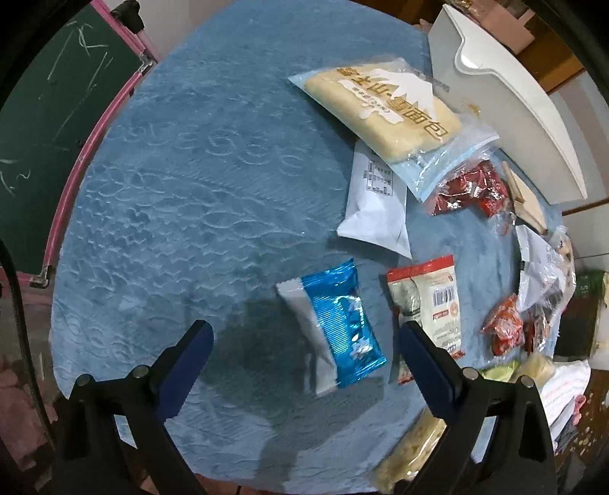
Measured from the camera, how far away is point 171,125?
0.457 ft

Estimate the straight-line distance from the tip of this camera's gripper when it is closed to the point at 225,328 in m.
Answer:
0.048

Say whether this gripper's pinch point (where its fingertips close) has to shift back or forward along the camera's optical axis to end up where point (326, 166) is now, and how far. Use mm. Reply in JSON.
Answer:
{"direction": "forward", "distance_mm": 23}

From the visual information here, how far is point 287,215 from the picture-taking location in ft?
0.479

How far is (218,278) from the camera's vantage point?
13.6 cm

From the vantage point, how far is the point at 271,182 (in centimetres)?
14.7

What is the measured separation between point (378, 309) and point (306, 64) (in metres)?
0.221

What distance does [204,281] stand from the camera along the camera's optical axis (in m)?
0.134

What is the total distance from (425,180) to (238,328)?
14.1 centimetres

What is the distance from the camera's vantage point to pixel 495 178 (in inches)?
5.81

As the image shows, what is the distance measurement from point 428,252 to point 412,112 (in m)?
0.102

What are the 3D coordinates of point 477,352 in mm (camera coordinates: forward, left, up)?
(162, -164, -88)

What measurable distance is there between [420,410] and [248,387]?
142 millimetres

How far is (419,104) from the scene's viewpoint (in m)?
0.116

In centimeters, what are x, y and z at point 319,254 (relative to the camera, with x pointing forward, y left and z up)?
(14.7, -1.1, 0.3)

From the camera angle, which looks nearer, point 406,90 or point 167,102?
point 406,90

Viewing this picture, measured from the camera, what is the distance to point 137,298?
125 millimetres

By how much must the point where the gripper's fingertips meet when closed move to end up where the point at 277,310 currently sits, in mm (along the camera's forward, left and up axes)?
(9, 15, 3)

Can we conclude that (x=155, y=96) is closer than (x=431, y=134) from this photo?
No

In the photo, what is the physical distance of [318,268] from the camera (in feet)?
0.478

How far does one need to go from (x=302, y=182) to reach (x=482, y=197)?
15.4 cm

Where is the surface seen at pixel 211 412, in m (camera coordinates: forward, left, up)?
(0.125, 0.062, -0.104)

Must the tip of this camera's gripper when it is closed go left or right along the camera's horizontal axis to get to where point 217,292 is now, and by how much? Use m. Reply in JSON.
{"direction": "left", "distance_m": 0.051}

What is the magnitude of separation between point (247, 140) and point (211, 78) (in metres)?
0.084

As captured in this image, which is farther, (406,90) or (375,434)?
(375,434)
